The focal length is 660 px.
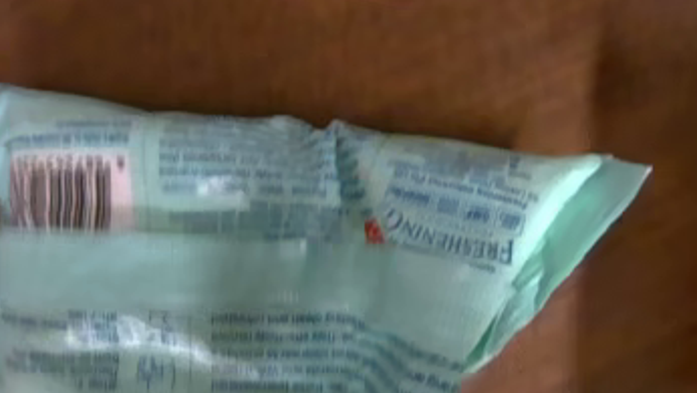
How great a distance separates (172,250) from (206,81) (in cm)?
4.4

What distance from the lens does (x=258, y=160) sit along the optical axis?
0.11 m

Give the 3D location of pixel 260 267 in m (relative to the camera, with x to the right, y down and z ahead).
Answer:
(-0.014, 0.012, 0.110)

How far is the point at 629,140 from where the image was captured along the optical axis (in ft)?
0.42

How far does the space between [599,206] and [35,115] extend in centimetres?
10.1

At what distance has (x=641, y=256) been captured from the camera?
0.423ft

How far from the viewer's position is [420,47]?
133 mm

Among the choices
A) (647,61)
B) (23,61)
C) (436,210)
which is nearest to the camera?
(436,210)

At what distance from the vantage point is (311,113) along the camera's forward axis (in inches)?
5.44

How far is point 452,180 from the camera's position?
0.11 meters

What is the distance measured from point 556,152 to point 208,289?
0.07 metres

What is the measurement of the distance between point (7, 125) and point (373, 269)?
0.237ft

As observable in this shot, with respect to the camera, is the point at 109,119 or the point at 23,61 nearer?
the point at 109,119

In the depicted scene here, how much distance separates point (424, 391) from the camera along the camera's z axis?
0.10 m

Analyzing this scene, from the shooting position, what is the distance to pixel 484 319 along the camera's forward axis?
9.7 centimetres

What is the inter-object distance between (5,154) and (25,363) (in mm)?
38

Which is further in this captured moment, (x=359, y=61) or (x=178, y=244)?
(x=359, y=61)

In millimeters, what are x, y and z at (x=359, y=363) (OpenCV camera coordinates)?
(2, 27, 103)

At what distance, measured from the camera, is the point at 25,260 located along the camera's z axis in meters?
0.12

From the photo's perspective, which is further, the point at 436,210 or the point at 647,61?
the point at 647,61

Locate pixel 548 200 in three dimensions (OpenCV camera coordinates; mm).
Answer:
(33, 1, 105)

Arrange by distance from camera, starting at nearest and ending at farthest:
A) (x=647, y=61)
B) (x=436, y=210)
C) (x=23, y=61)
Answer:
(x=436, y=210), (x=647, y=61), (x=23, y=61)

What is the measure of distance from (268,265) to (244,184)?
0.046ft
